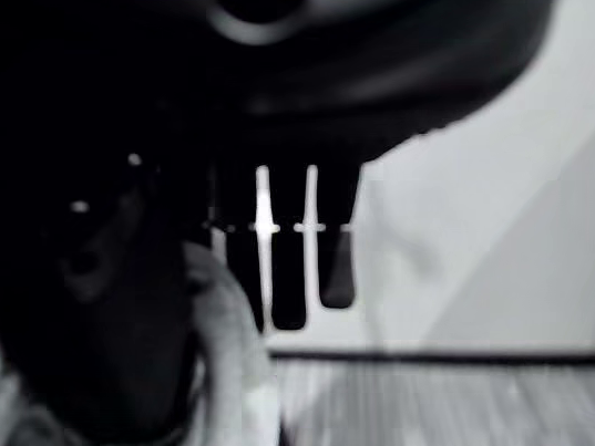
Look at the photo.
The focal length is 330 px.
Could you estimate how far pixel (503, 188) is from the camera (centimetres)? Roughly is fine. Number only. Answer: 57
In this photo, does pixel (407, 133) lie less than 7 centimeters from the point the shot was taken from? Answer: no
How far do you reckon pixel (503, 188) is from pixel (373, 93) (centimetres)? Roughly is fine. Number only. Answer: 56
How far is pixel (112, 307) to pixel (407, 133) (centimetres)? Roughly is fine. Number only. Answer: 8
